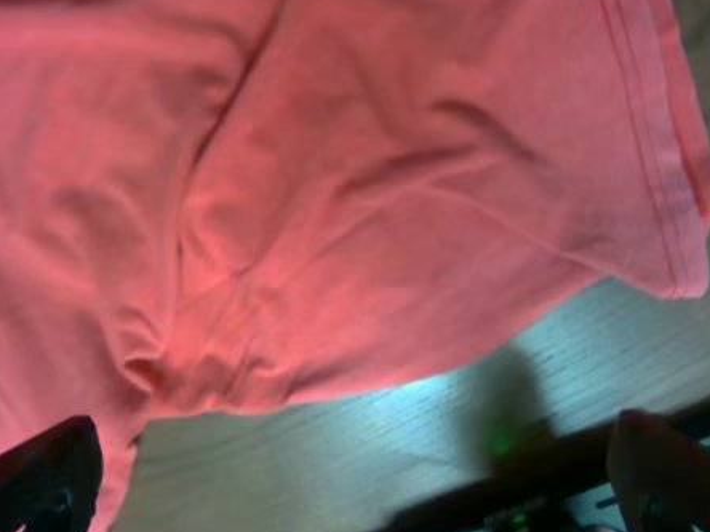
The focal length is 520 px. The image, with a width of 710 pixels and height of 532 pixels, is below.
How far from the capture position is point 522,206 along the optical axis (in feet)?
0.947

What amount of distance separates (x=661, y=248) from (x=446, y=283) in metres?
0.119

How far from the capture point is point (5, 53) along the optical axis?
28.3cm

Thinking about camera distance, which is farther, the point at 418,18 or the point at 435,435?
the point at 435,435

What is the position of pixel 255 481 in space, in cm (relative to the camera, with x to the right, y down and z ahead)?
(-7.4, 15.9, 38.0)

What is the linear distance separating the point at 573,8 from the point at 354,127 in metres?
0.121

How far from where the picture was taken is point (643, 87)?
10.24 inches

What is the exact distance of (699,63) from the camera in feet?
0.835

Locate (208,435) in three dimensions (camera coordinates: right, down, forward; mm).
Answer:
(-104, 121, 369)

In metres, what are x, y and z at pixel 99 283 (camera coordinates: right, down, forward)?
(-0.163, 0.011, 0.330)

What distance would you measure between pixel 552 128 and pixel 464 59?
59mm

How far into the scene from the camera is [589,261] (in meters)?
0.296

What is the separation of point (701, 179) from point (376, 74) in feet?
0.590

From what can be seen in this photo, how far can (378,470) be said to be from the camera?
36.5cm

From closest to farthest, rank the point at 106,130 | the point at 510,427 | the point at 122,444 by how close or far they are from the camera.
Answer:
the point at 106,130 → the point at 510,427 → the point at 122,444

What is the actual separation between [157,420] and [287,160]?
8.41 inches

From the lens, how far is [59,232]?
31.9cm

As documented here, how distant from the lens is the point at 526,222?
291 mm

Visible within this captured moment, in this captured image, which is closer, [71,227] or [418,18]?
[418,18]

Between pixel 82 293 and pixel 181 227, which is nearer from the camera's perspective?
pixel 181 227

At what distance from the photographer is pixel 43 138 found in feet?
0.980

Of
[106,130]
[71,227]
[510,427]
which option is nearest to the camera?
[106,130]

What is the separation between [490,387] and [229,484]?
0.206 metres
